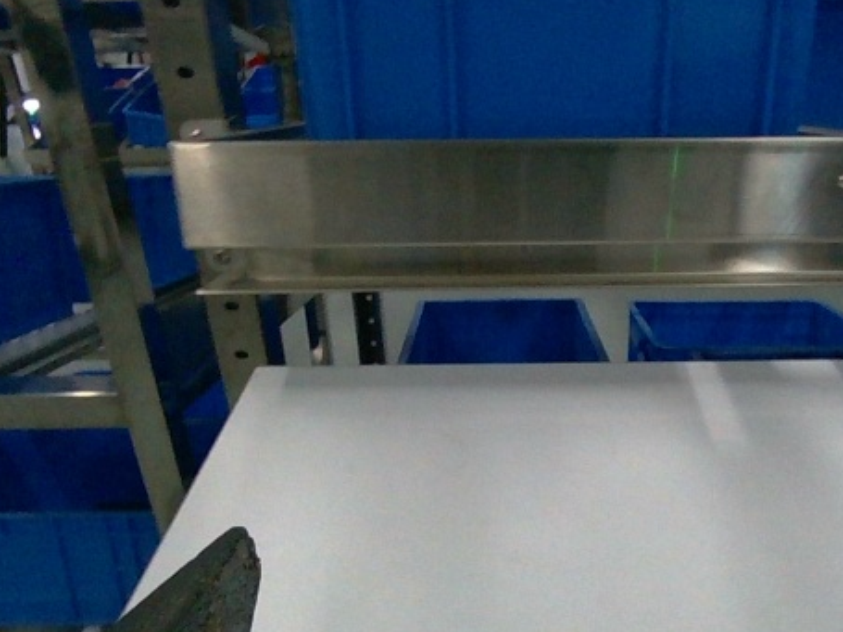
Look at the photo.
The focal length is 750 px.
Along the direction of approach, how far does the big blue crate at (x=440, y=30) lie ahead of the tips?
17.4 inches more.
Based on this wrist cam shot, is the big blue crate at (x=440, y=30) left of where the TCP is now?
Yes.
